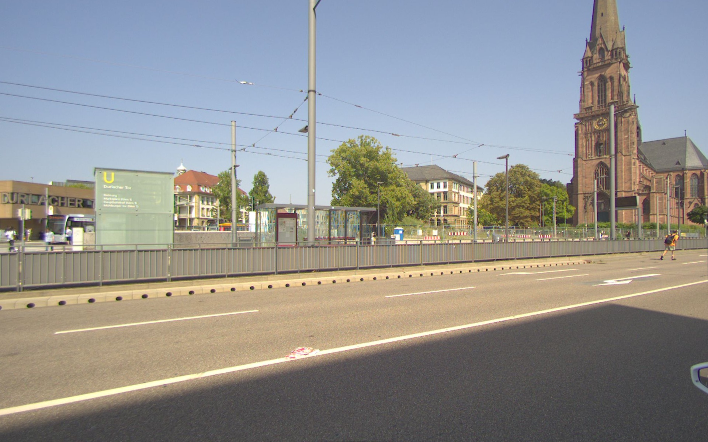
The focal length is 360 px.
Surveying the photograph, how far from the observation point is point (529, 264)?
15.9m

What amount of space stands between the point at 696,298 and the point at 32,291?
14247 millimetres

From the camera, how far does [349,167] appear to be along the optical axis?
72670mm

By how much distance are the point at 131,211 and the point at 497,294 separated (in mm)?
17771

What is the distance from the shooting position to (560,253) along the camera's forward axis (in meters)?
19.0

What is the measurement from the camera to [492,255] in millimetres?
16087

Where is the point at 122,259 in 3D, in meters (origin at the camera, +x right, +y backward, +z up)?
(-5.69, -8.83, -0.84)

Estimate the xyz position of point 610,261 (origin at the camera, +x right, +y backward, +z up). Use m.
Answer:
(12.51, -17.88, -1.78)

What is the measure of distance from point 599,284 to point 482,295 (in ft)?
13.0

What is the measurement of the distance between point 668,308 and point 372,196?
66561 millimetres

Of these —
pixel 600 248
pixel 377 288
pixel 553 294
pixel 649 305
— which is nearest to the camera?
pixel 649 305

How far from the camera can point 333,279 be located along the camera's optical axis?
36.7 feet

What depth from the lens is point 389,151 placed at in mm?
76345

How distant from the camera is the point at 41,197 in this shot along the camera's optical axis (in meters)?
50.2

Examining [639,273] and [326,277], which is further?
[639,273]

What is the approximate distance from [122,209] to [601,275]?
810 inches

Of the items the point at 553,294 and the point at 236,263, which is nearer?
the point at 553,294

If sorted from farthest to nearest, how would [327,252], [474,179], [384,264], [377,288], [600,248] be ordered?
[474,179]
[600,248]
[384,264]
[327,252]
[377,288]

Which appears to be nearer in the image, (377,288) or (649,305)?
(649,305)

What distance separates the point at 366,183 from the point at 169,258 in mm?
67853

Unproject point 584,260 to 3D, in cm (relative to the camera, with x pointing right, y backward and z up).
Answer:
(1145, -1825, -179)

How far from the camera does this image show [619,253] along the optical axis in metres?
22.0

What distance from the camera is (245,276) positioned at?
1019 cm
